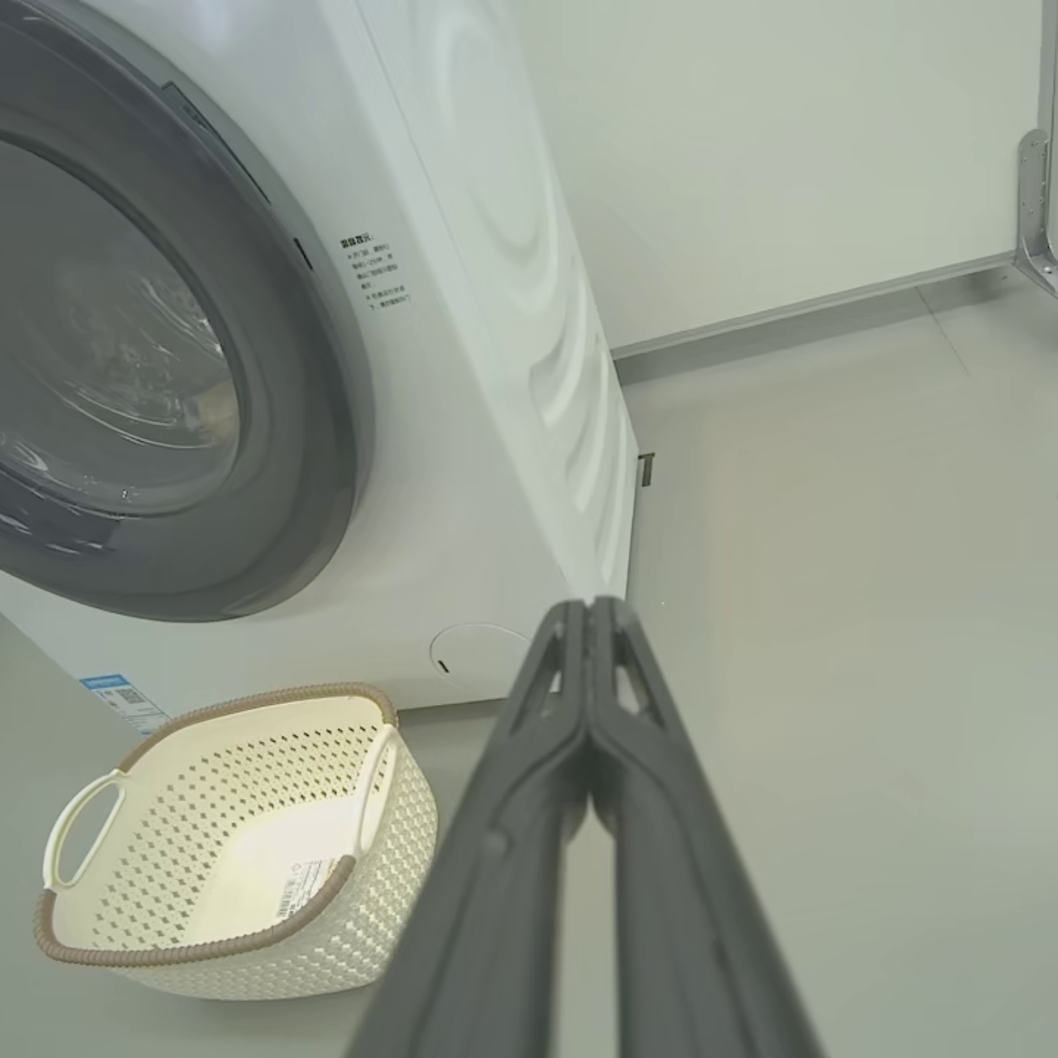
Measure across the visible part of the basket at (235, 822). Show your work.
Actual span: about 24.9 cm
Opposite edges: (235, 701), (235, 998)
Span in pixels = 998 - 701 = 297 px
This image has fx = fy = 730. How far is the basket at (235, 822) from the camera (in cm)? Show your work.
Depth = focal length * actual span / span in pixels = 730 * 24.9 / 297 = 61.2 cm
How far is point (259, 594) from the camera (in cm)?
59.5
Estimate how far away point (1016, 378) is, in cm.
92.9
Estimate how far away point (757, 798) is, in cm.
60.2
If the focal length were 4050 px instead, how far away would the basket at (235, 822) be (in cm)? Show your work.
Depth = focal length * actual span / span in pixels = 4050 * 24.9 / 297 = 339.5 cm
